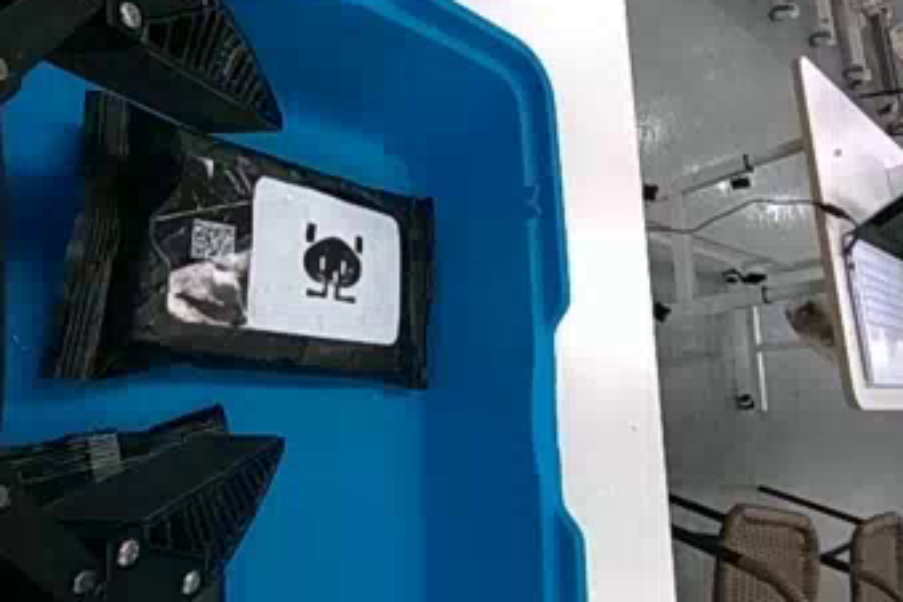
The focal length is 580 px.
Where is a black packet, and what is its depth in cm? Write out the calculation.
Position in the image: (249, 262)
Edge pixels: (73, 234), (432, 250)
Apparent size = √((432 − 73)² + (250 − 234)²) = 359 px
Actual size ≈ 13.7 cm
Distance = focal length × actual size ÷ apparent size = 580 × 13.7 ÷ 359 = 22.1 cm
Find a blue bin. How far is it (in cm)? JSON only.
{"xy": [414, 512], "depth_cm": 25.6}
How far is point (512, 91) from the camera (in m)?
0.257
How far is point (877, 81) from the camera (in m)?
4.060
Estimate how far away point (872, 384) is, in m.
0.881
